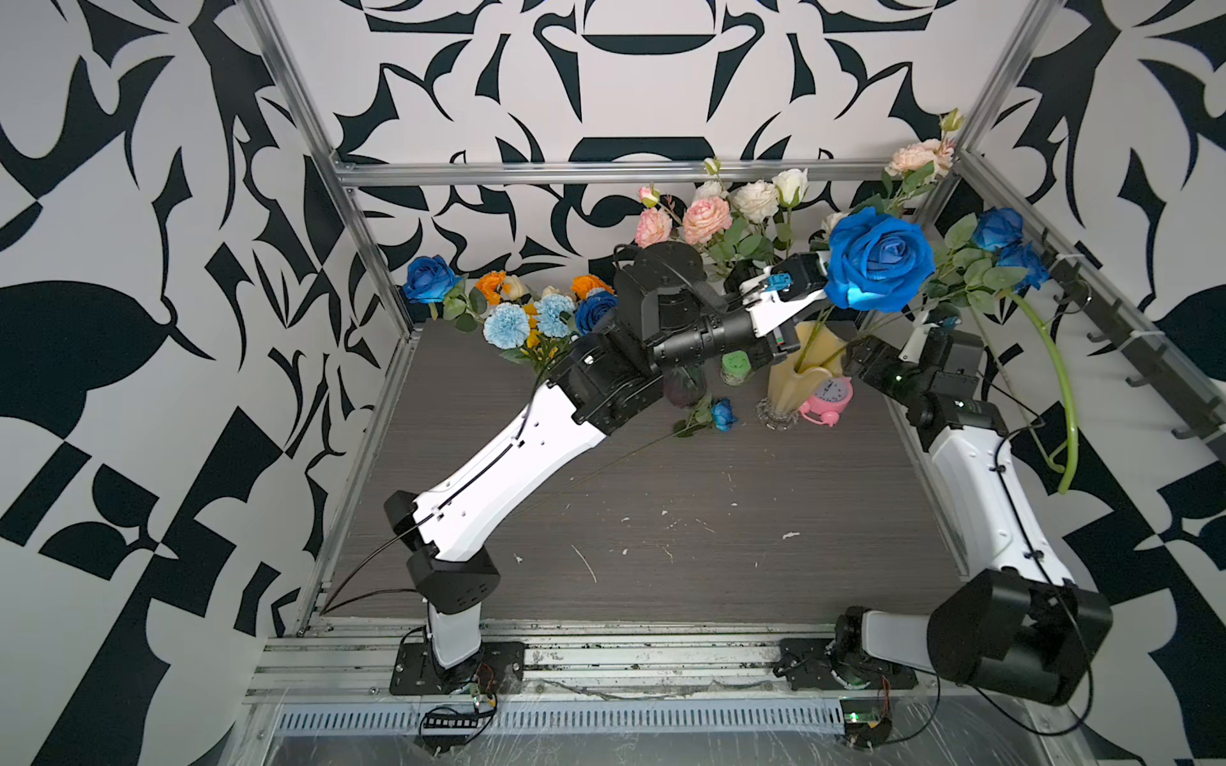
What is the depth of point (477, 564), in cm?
47.7
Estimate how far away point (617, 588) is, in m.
0.84
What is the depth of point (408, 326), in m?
1.25
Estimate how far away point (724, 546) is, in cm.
88.4
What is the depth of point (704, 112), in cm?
88.3
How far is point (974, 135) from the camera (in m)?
0.89
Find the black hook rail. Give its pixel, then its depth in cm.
(1168, 364), 56.6 cm
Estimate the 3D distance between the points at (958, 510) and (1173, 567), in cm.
34.0
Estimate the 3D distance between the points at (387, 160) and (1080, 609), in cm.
117.2
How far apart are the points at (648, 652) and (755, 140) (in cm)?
92.9
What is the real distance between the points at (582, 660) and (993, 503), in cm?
60.6
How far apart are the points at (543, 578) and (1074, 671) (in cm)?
68.4
